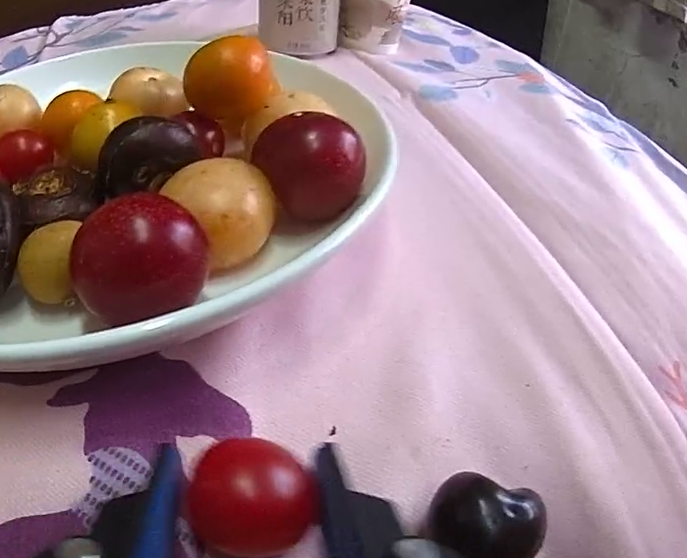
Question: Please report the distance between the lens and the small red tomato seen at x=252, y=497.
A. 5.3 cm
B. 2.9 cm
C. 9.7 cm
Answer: C.

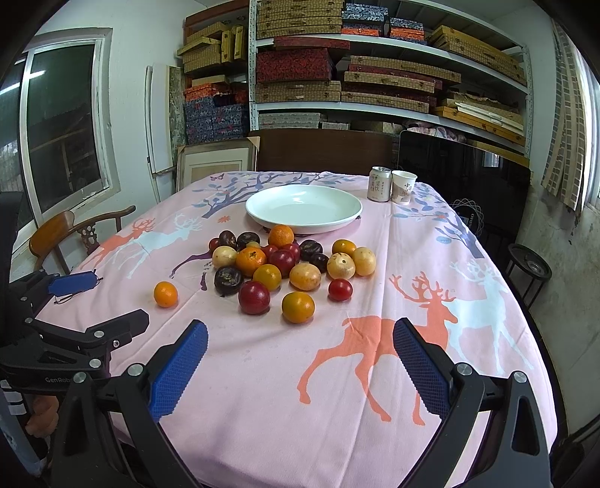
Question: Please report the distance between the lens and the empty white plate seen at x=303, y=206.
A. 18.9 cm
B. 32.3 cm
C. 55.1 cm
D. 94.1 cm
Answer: C.

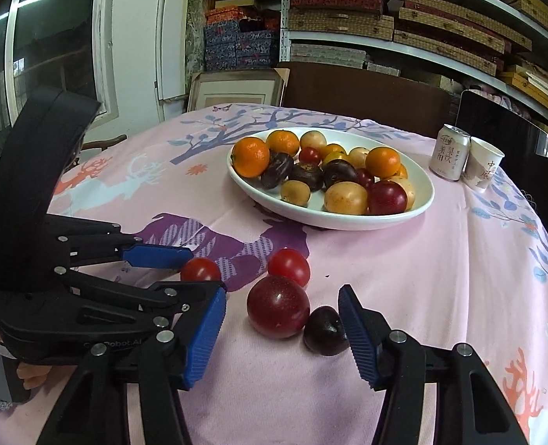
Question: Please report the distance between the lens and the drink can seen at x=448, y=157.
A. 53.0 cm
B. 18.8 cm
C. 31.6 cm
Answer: C.

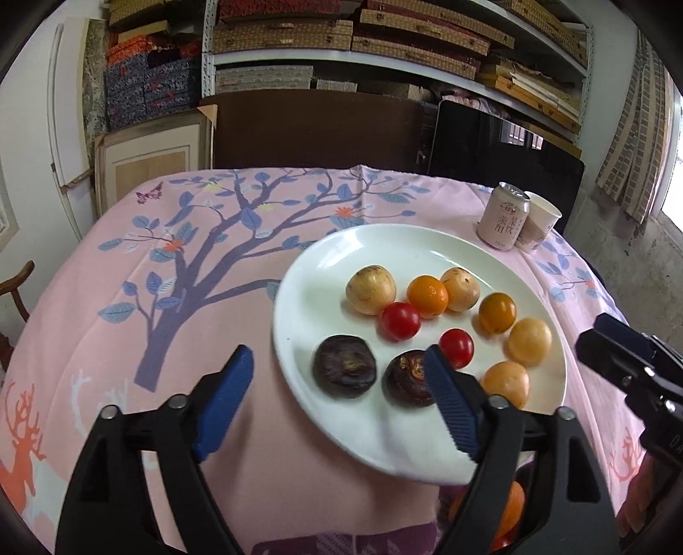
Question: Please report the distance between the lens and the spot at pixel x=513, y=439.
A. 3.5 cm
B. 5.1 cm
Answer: B.

